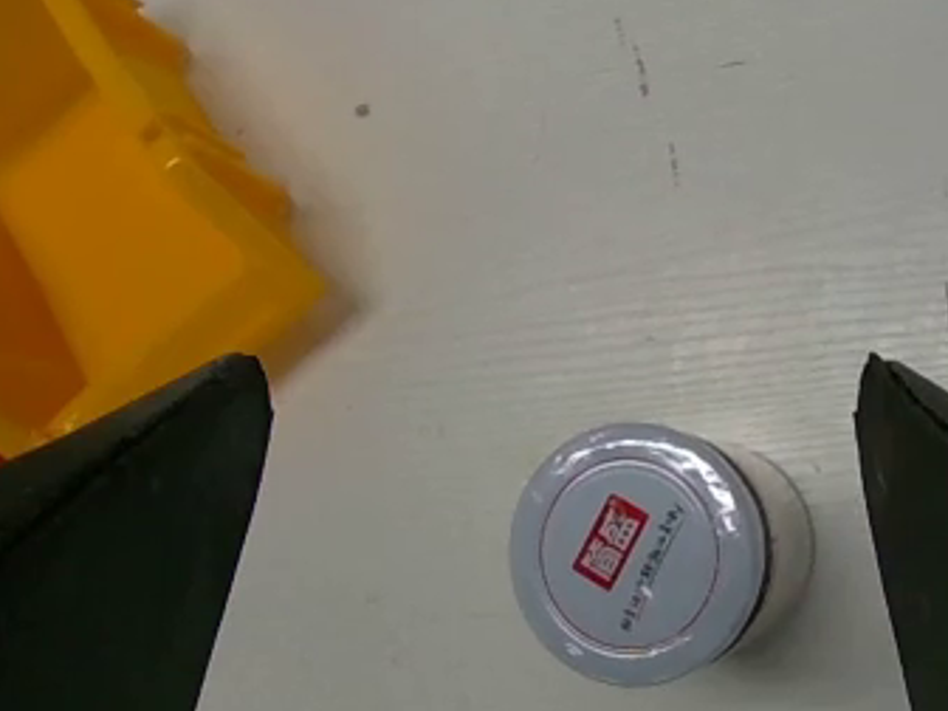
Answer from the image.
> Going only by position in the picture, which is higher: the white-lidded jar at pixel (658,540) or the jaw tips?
the jaw tips
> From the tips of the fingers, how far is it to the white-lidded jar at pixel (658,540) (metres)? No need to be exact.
about 0.12 meters
